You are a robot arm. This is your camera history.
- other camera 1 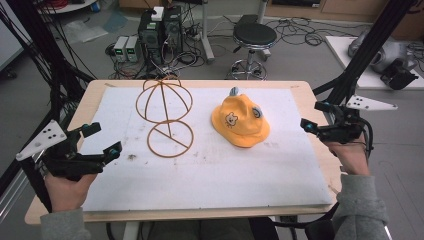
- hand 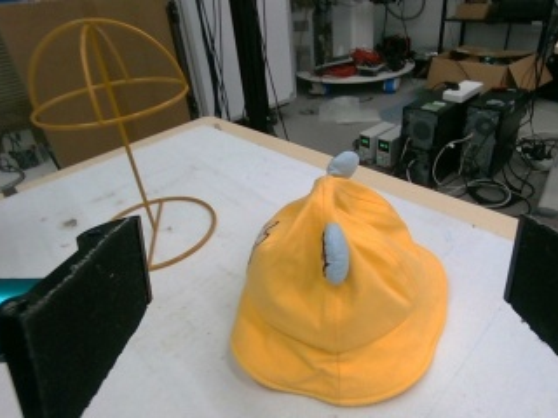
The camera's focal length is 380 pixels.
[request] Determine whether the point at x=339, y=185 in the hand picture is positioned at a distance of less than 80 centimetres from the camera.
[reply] yes
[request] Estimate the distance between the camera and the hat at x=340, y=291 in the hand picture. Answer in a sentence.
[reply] The camera is 27.6 centimetres from the hat at x=340, y=291 in the hand picture.
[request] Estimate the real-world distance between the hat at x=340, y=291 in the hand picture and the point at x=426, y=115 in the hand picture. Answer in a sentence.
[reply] They're about 148.5 centimetres apart.
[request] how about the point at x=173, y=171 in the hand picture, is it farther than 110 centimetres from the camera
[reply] no
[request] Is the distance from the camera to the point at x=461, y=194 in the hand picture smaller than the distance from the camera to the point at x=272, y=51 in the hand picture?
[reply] yes
